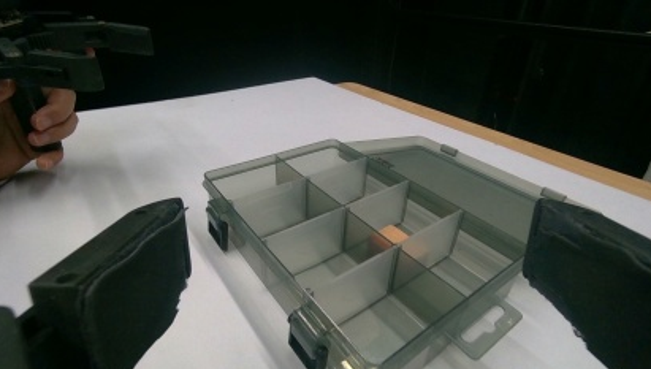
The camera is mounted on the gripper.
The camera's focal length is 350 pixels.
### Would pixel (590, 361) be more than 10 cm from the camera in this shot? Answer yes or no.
Yes

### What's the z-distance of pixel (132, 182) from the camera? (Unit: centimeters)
Pixel (132, 182) sits 33.3 cm from the camera.

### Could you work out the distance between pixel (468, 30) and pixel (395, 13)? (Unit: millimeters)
From pixel (468, 30) to pixel (395, 13) it is 283 mm.

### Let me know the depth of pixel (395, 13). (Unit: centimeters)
The camera sees pixel (395, 13) at a depth of 131.9 cm.

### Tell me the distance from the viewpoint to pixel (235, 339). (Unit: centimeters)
In this image, the depth of pixel (235, 339) is roughly 19.3 cm.

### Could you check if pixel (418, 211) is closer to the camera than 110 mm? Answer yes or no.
No

